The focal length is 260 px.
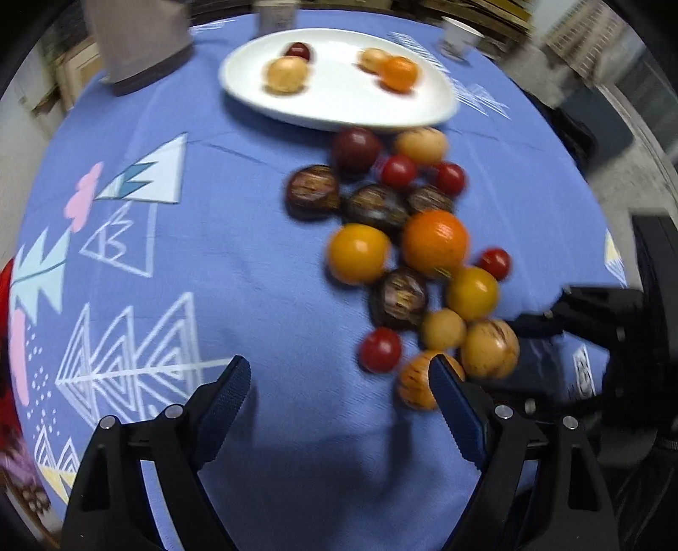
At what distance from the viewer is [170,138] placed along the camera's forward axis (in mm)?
184

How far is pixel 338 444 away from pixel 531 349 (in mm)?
175

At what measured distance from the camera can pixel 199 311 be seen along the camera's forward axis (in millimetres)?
151

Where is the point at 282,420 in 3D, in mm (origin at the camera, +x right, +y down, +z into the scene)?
(-35, 80, 141)

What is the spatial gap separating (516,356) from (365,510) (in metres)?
0.146

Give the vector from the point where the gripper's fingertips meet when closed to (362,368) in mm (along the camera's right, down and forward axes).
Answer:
(14, 15, 26)

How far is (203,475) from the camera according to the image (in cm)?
12.1

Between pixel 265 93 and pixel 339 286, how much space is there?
212mm

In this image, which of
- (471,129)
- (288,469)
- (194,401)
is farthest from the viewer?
(471,129)

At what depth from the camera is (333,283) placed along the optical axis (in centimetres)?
16.9

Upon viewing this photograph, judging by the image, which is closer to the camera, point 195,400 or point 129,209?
point 195,400

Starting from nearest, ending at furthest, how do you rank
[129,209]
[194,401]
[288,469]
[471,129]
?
[194,401] < [288,469] < [129,209] < [471,129]

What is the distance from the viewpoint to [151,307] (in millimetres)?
146

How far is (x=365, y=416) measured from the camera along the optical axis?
149 millimetres

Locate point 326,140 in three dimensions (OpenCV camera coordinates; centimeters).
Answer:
(-1.2, -13.0, 20.1)

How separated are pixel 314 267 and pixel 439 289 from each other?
0.090 m

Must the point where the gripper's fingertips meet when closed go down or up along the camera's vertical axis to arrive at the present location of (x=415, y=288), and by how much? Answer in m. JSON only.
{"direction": "up", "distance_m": 0.035}

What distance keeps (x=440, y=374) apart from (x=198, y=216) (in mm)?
185

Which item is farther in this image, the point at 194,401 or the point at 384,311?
the point at 384,311

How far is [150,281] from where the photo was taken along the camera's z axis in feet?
0.493

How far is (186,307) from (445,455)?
0.671 ft

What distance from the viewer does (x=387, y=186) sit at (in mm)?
175

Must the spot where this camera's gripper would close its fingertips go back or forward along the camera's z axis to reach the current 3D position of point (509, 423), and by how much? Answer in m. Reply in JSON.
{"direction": "back", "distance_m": 0.069}

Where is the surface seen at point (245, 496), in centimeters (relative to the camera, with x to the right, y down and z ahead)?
(-6.2, 13.6, 12.2)

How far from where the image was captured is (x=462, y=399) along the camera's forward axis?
0.262 ft

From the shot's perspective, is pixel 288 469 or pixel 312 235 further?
pixel 312 235

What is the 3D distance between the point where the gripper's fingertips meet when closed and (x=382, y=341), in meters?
0.027
